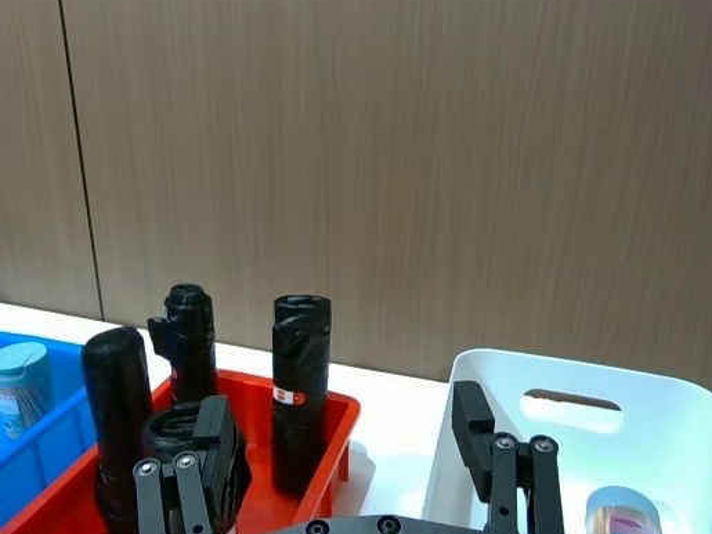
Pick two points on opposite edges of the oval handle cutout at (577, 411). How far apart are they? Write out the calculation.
Physical span ≈ 8.3 cm
Edge pixels: (520, 400), (621, 420)
Span in the image = √((621 − 520)² + (420 − 400)²) = 103 px
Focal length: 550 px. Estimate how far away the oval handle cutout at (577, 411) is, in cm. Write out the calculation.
Distance = focal length × physical span / span in the image = 550 × 8.3 / 103 = 44.3 cm
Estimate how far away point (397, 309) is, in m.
0.612
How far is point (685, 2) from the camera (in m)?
0.448
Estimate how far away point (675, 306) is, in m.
0.523
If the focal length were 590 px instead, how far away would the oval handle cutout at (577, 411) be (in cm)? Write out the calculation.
Distance = focal length × physical span / span in the image = 590 × 8.3 / 103 = 47.5 cm
